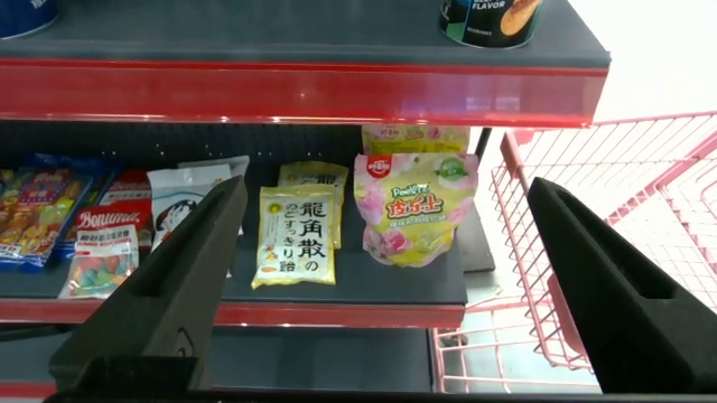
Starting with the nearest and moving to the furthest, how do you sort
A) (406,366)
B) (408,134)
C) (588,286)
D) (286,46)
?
(588,286), (286,46), (408,134), (406,366)

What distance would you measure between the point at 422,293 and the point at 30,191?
723 mm

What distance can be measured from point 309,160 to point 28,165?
541 millimetres

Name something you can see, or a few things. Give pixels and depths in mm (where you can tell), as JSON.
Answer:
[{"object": "cart", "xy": [627, 224]}, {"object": "yellow packet", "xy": [294, 237], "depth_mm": 617}, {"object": "can", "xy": [492, 17], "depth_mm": 229}, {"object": "green-and-pink pouch", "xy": [417, 207], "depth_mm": 529}]

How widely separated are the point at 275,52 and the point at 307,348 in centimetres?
83.4

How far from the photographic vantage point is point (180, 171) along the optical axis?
0.654 meters

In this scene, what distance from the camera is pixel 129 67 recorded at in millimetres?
242

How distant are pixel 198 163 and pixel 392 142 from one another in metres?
0.386

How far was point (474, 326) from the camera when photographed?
1002 mm

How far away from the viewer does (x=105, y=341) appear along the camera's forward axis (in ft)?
0.211

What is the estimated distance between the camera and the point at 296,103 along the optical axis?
250 millimetres

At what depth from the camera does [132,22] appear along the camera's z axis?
26.4cm

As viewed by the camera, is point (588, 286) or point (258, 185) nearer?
point (588, 286)

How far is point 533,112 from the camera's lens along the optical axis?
254 mm

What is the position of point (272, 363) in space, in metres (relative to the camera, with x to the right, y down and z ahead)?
(-0.196, 0.400, 0.907)

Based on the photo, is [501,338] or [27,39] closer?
[27,39]

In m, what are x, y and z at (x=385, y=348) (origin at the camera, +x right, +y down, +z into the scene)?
(0.086, 0.372, 0.927)

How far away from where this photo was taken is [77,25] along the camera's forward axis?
0.260 m
